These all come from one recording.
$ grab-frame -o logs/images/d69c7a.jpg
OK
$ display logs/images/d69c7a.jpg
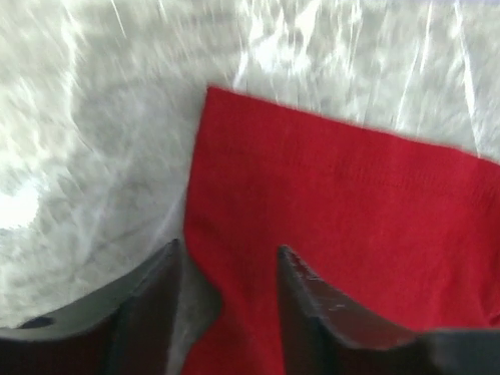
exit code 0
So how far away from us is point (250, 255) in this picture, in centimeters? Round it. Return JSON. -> {"answer_cm": 17}
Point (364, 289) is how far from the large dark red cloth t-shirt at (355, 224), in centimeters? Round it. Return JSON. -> {"answer_cm": 3}
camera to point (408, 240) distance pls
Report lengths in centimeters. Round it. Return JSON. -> {"answer_cm": 21}
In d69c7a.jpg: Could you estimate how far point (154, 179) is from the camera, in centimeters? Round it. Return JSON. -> {"answer_cm": 16}
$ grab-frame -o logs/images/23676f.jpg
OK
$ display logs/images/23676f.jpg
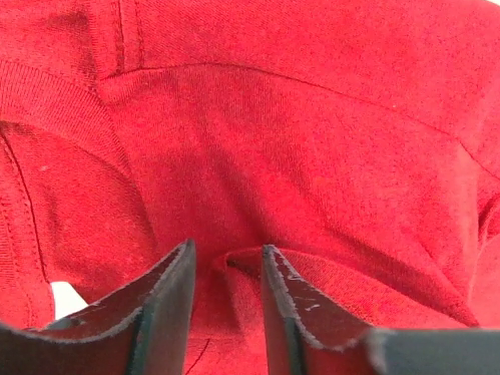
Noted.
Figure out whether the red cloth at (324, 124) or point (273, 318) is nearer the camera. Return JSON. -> {"answer": "point (273, 318)"}
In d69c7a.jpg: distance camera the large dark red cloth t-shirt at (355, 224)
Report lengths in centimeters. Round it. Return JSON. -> {"answer_cm": 19}
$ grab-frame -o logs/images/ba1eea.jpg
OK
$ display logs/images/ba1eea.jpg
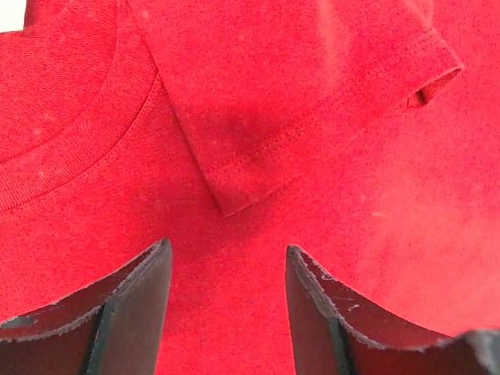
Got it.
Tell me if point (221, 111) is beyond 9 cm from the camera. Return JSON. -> {"answer": true}
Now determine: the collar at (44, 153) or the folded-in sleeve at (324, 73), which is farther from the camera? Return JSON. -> {"answer": "folded-in sleeve"}
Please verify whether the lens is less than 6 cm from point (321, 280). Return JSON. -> {"answer": false}
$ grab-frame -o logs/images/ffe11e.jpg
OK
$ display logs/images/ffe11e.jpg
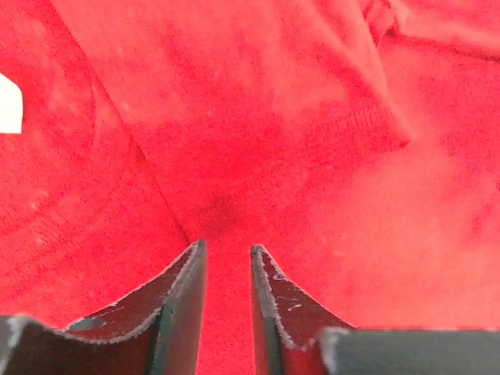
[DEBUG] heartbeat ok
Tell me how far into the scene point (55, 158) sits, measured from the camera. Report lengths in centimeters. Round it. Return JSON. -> {"answer_cm": 20}
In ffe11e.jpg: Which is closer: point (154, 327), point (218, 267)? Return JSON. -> {"answer": "point (154, 327)"}
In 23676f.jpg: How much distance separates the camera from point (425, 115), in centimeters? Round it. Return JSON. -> {"answer_cm": 18}
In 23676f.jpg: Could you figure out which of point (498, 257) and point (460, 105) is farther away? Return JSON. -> {"answer": "point (498, 257)"}
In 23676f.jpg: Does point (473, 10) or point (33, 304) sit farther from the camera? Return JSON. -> {"answer": "point (473, 10)"}
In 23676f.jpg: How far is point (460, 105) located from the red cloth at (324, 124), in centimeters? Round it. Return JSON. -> {"answer_cm": 7}
